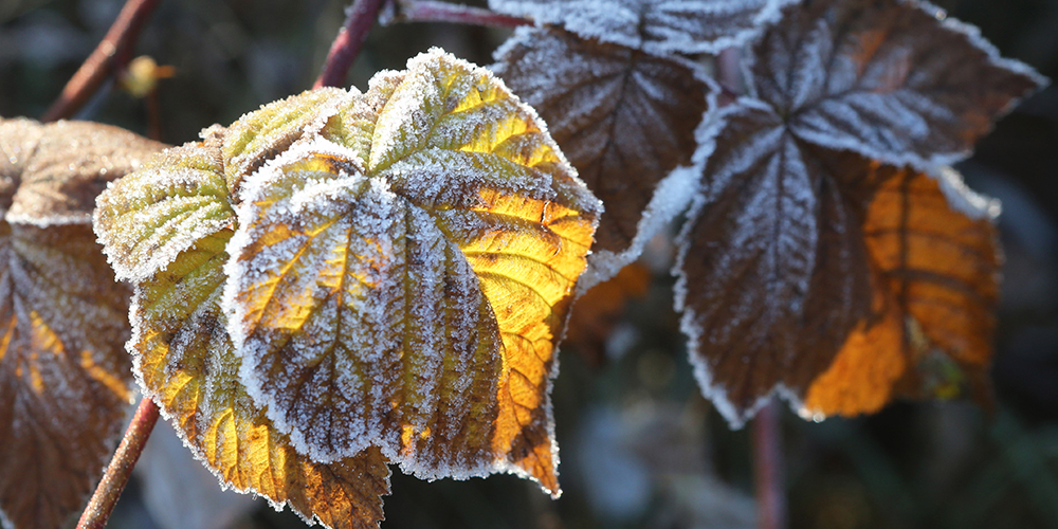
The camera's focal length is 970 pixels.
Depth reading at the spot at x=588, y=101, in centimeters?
Approx. 17.8 cm.
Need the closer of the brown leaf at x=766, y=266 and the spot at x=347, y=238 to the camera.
The spot at x=347, y=238.
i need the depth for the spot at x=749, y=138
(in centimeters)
Approx. 19.0 cm.
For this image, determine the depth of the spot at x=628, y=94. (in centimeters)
Approx. 18.0 cm.
